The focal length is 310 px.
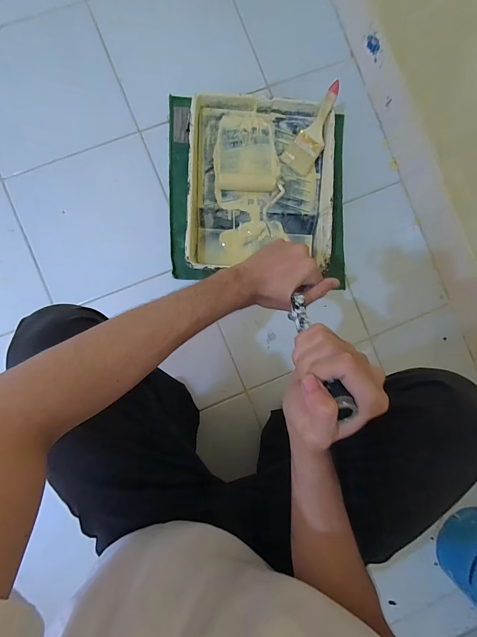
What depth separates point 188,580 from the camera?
0.29 m

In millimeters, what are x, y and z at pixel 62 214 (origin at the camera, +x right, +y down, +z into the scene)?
(-365, -215, 642)

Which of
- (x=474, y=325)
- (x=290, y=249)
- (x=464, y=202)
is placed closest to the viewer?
(x=290, y=249)

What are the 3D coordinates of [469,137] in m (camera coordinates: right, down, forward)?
(0.397, -0.311, 0.533)

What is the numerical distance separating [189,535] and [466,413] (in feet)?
1.10

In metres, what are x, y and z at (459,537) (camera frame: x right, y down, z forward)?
(0.459, 0.454, 0.643)

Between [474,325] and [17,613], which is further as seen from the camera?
[474,325]

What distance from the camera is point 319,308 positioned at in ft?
2.23

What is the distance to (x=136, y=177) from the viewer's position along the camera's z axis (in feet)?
2.14

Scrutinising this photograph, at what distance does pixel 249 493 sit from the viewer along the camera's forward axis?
0.49 m

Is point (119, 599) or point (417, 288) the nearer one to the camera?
point (119, 599)

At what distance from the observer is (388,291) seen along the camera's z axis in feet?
2.25

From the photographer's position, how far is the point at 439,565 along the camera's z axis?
66.8 centimetres

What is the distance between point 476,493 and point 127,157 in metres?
1.13

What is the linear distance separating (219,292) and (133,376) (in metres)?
0.12

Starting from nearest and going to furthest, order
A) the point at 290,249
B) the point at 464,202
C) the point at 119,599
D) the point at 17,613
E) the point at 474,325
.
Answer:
the point at 17,613, the point at 119,599, the point at 290,249, the point at 464,202, the point at 474,325

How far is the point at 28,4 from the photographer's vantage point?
656mm

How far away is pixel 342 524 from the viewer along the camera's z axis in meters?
0.31

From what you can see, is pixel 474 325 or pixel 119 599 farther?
pixel 474 325

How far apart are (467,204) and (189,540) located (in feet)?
2.34

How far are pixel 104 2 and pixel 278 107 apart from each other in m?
0.42

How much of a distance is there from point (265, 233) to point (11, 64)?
0.62 m

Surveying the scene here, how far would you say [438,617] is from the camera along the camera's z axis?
663 mm
